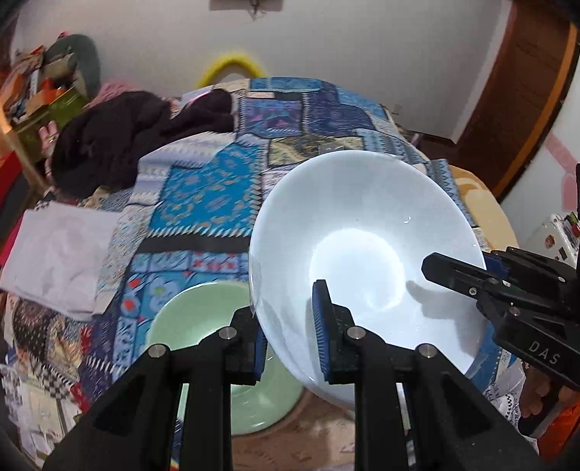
Depth of the pale green plate from the viewer? It may not be in the frame, in which case answer n/a.
Answer: 21 cm
Guess how far the blue patchwork quilt at (216, 195) is from the lens. It may not be in the frame, in which case answer n/a.
Answer: 36 cm
Give a pixel on the large white bowl, and its distance along the optical axis in cm. It may not be in the frame, in which case answer n/a.
Answer: (366, 249), 16 cm
